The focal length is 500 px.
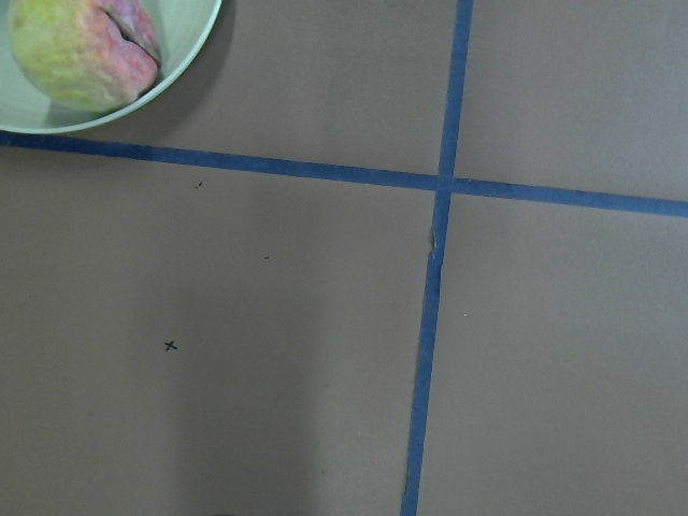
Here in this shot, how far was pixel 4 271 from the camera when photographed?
326 millimetres

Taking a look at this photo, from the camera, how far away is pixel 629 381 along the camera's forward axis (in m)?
0.321

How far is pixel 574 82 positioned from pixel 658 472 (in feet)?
0.850

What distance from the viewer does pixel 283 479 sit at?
1.062 ft

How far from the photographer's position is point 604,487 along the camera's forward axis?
0.321 m

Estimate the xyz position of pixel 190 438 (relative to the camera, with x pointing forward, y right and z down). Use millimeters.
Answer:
(325, -101, 119)

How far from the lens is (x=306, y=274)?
0.324 metres

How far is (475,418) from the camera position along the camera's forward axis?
0.322 metres

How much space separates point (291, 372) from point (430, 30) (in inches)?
9.46

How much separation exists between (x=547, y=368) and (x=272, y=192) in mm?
212

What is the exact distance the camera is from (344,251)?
0.324m

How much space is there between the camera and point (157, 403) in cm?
32.5

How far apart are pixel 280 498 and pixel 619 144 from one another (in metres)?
0.318

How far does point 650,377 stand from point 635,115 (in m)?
0.170

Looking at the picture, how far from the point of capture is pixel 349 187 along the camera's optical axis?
0.324 m

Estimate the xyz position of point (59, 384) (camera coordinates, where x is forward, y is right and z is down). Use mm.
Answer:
(326, -188, 84)

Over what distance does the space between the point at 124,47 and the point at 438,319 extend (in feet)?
0.803

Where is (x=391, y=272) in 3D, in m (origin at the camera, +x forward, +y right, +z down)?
(0.323, 0.030, 0.011)
